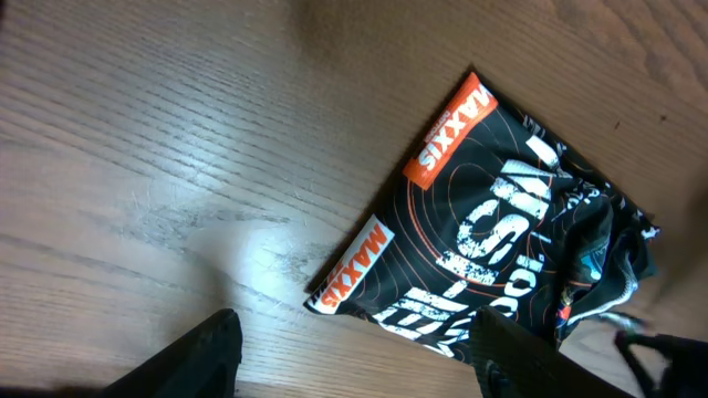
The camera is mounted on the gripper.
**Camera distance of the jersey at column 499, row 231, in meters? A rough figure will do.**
approx. 0.23 m

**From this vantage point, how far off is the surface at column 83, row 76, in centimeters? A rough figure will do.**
approx. 18 cm

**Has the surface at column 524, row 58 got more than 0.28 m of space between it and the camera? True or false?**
false

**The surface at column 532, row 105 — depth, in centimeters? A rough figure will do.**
approx. 24 cm

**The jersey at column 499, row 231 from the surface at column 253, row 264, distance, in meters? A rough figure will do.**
approx. 0.17 m

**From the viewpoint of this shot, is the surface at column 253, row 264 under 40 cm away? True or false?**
true

